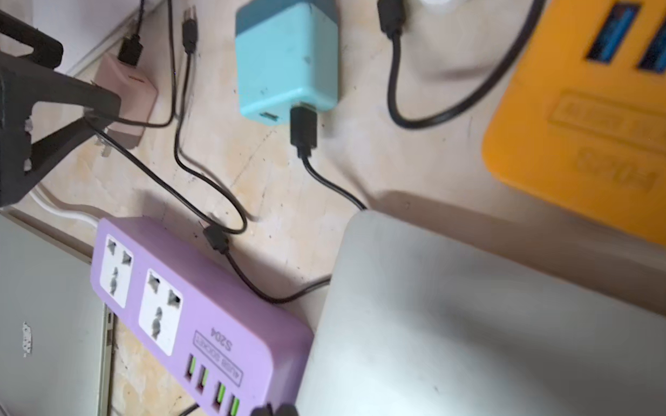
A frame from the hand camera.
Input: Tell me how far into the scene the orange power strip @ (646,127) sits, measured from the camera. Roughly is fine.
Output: roughly 0.09 metres
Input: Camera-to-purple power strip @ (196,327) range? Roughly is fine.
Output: roughly 0.16 metres
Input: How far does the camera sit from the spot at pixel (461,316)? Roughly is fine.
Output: roughly 0.13 metres
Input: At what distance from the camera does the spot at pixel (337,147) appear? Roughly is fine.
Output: roughly 0.17 metres
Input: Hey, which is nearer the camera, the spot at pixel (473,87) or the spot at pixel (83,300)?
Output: the spot at pixel (473,87)
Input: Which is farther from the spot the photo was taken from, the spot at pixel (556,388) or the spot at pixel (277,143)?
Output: the spot at pixel (277,143)
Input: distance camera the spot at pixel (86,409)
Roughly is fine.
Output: roughly 0.26 metres
